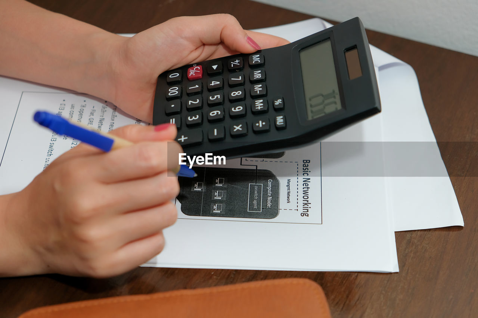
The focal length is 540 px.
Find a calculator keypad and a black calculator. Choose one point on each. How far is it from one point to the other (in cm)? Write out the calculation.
Calculator keypad: pixel (222, 100), depth ≈ 39.6 cm
Black calculator: pixel (271, 94), depth ≈ 39.0 cm
Gap across the image ≈ 3.6 cm
Depth gap = 39.6 − 39.0 = 0.6 cm
Straight-line distance = √(gap across the image² + depth gap²) = √(3.6² + 0.6²) = 3.6 cm
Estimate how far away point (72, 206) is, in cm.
32.1
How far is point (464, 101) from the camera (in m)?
0.448
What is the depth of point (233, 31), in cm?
41.2
